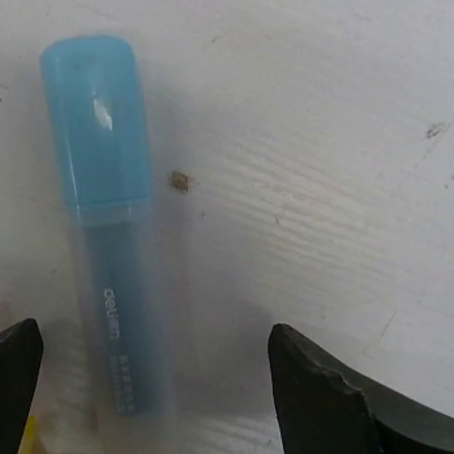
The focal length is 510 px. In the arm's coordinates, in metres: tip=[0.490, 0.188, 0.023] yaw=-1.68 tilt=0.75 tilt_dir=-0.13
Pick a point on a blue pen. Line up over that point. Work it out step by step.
Blue pen: at (89, 73)
Where the gripper would land: (153, 334)
Error right in the image ≈ -0.015 m
Error up in the image ≈ 0.068 m
Image right, in the arm's axes = (cos(yaw), sin(yaw)) = (cos(-1.68), sin(-1.68)) = (-0.109, -0.994)
Image up, in the arm's axes = (-sin(yaw), cos(yaw)) = (0.994, -0.109)
Move = error right × image right + error up × image up = -0.015 × (-0.109, -0.994) + 0.068 × (0.994, -0.109) = (0.069, 0.007) m
Goal = tip + move = (0.490, 0.188) + (0.069, 0.007) = (0.559, 0.195) m
Distance to move = √(0.069² + 0.007²) = 0.069 m
Lined up already (within 0.02 m)? 0.069 ≥ 0.02, so no
